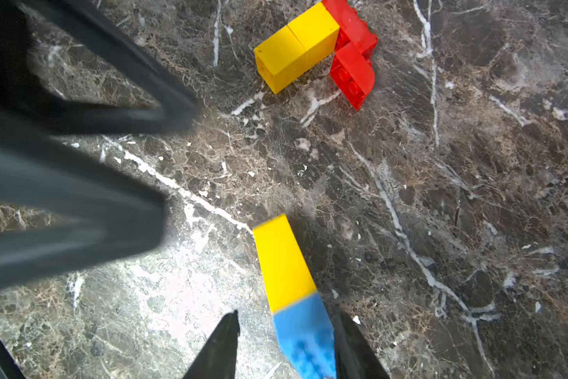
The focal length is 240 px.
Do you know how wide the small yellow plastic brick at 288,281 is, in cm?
Roughly 3.0 cm.
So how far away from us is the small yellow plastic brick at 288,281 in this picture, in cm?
The camera is 15.6 cm from the small yellow plastic brick at 288,281.
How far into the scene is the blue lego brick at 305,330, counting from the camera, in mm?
The depth is 131 mm.
